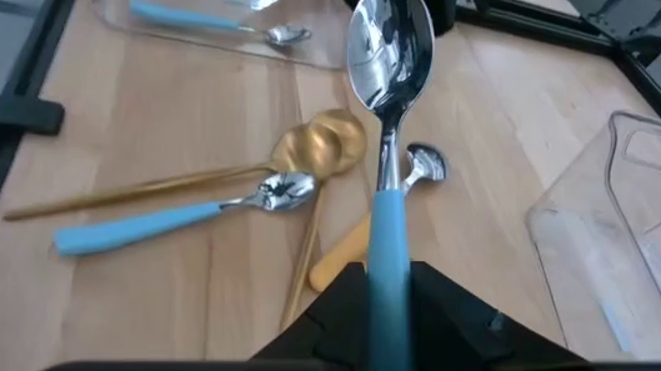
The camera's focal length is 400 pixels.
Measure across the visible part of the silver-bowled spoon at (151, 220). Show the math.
Physical size ≈ 15.5 cm
Edge pixels: (56, 242), (314, 184)
Apparent size = √((314 − 56)² + (242 − 184)²) = 264 px
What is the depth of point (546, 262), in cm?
32.8
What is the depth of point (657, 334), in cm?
32.1
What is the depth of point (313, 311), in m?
0.07
